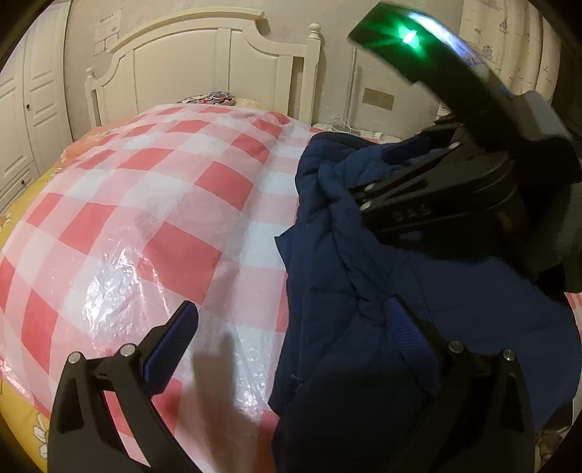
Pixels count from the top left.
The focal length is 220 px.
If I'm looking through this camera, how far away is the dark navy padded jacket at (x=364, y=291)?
~10.9 centimeters.

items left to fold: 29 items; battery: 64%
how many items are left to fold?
there are 29 items left to fold.

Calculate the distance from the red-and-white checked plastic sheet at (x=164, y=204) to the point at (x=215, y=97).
~84.6 centimeters.

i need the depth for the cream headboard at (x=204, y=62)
~84.0 centimeters.

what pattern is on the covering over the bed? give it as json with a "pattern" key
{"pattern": "checked"}

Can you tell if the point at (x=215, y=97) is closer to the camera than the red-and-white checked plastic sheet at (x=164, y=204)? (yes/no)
No.

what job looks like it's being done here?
it looks like a dark padded garment is being handled or folded on the bed.

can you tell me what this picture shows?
a bedroom with a dark navy padded garment lying on a bed with a red and white checked cover and a cream headboard, with black gripper parts in the foreground.

